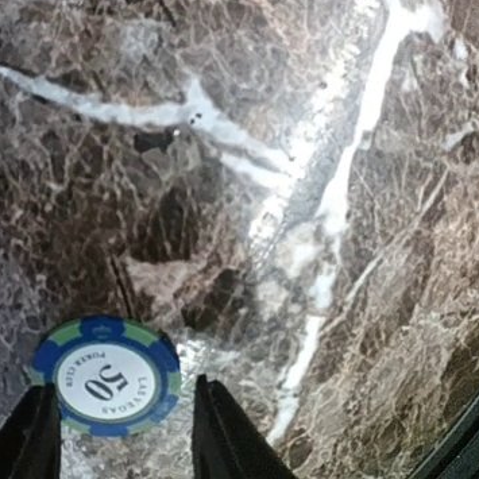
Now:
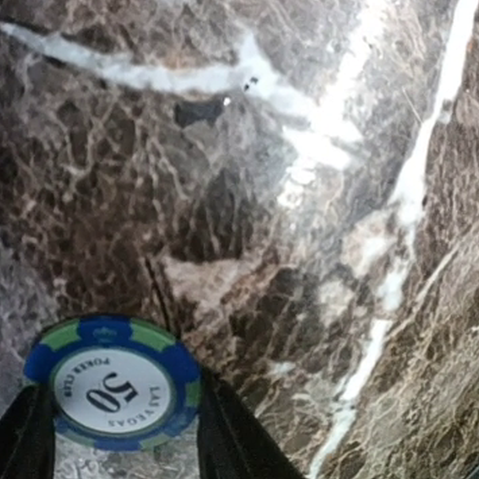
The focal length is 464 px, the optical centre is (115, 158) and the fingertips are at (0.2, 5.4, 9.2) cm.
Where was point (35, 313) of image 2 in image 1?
[20, 304]
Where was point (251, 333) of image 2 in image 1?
[200, 324]
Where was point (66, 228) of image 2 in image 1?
[47, 233]
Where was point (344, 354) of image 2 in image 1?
[283, 345]
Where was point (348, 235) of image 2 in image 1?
[280, 242]
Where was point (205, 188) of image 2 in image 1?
[159, 202]
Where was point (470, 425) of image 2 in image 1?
[411, 419]
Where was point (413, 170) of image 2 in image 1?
[336, 189]
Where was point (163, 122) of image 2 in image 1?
[125, 148]
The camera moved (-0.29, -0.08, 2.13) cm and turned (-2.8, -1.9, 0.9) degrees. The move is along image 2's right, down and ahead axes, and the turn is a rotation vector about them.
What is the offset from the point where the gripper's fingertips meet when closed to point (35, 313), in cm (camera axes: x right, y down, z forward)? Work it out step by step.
In image 1: (20, 304)
Lens distortion: small
With the camera's turn undone = (20, 304) rotated by (2.8, 1.9, -0.9) degrees = (39, 280)
Shift in y = 280 - 313 = -33 px
Pixels from centre = 280 - 158 = 122 px
Depth = (focal length * move down - pixels from centre * move ahead) / shift = (464 * (-0.08) - 122 * 2.13) / (-33) = (-37.12 - 259.86) / (-33) = -296.98 / (-33) = 9.0 cm
Right of the camera ≈ -1.6 cm
Down from the camera ≈ 3.2 cm
From the fingertips = (right, down, depth) - fingertips = (-1.6, 3.2, 9.0) - (0.2, 5.4, 9.2) = (-1.8, -2.2, -0.2) cm
Between the fingers? no
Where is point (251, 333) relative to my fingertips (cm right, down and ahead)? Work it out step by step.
In image 1: (200, 324)
Lens distortion: large, but it mostly cancels out here
With the camera's turn undone = (200, 324) rotated by (2.8, 1.9, -0.9) degrees = (217, 298)
Shift in y = 298 - 333 = -35 px
Pixels from centre = 298 - 158 = 140 px
Depth = (focal length * move down - pixels from centre * move ahead) / shift = (464 * (-0.08) - 140 * 2.13) / (-35) = (-37.12 - 298.2) / (-35) = -335.32 / (-35) = 9.6 cm
Right of the camera ≈ 3.0 cm
Down from the camera ≈ 3.9 cm
From the fingertips = (right, down, depth) - fingertips = (3.0, 3.9, 9.6) - (0.2, 5.4, 9.2) = (2.8, -1.5, 0.4) cm
Between the fingers? maybe
